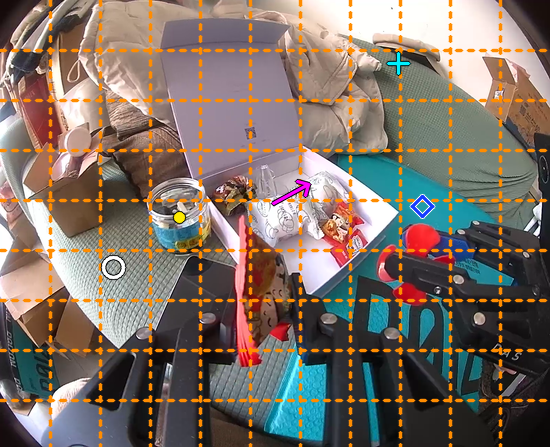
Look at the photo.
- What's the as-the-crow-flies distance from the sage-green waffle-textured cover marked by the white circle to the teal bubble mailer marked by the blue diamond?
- 63.6 centimetres.
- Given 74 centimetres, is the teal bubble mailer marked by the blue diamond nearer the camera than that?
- Yep.
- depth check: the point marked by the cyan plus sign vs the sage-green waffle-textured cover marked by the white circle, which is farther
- The point marked by the cyan plus sign.
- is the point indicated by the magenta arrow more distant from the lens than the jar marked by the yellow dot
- Yep.
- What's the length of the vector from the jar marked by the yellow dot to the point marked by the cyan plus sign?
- 65.3 centimetres.
